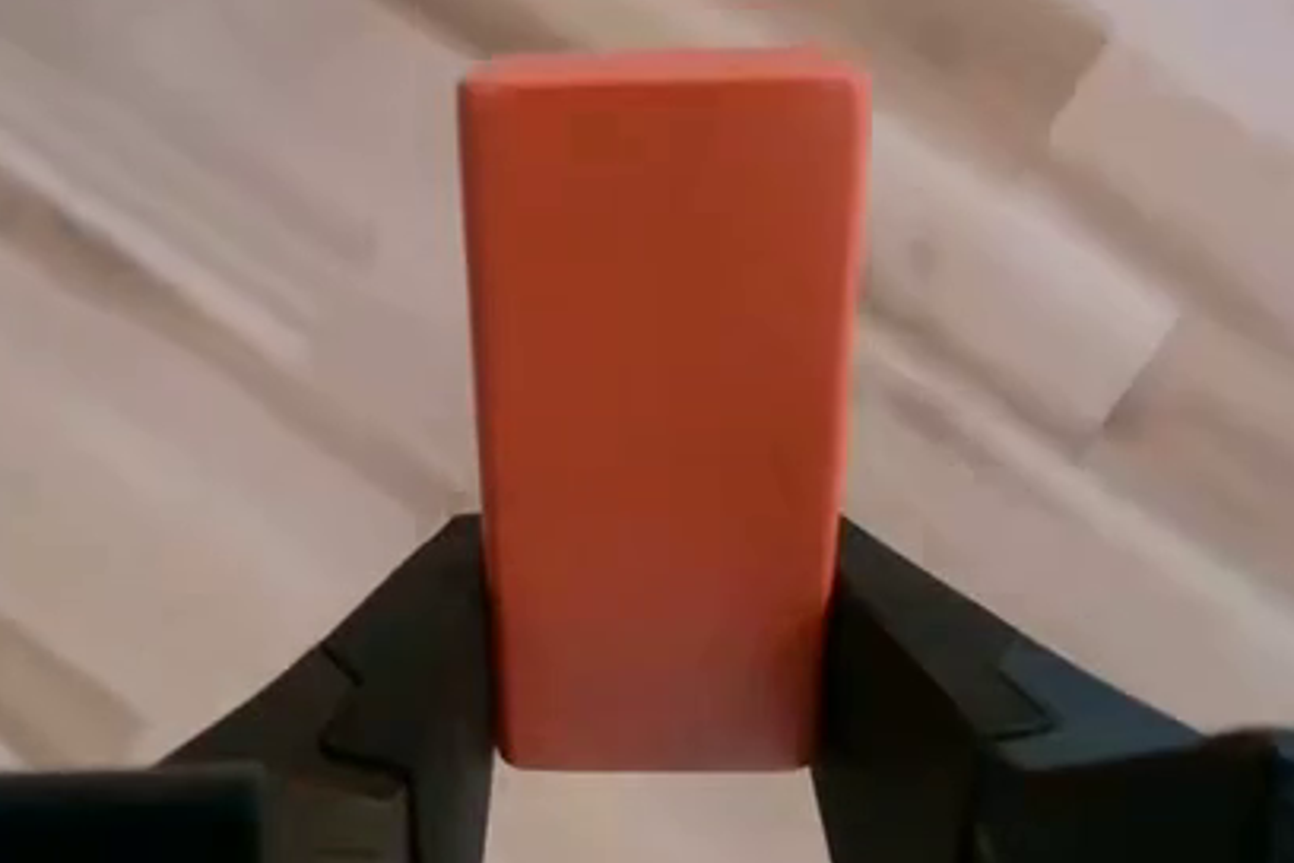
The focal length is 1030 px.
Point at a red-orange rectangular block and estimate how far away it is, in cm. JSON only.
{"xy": [661, 166], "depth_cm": 7.3}
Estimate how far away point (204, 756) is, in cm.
6.0
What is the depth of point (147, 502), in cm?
25.8
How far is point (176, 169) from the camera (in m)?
0.26
